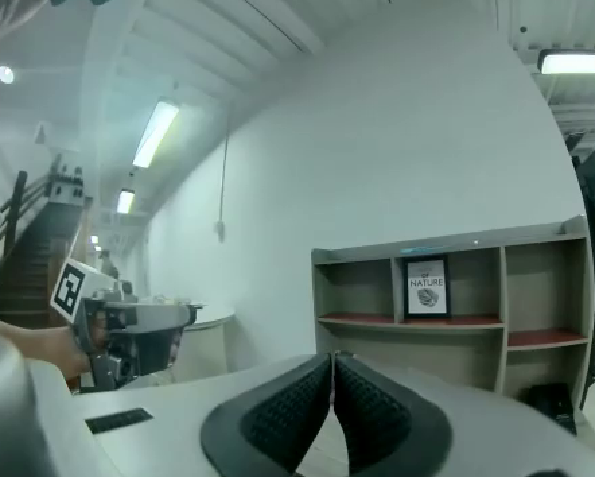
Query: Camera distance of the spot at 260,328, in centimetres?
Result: 115.9cm.
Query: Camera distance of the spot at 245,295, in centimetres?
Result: 128.1cm.
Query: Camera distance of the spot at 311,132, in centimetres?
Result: 104.5cm.
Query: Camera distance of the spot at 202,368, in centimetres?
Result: 85.8cm.
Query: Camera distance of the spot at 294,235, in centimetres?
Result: 104.4cm.
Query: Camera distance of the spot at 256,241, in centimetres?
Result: 125.6cm.
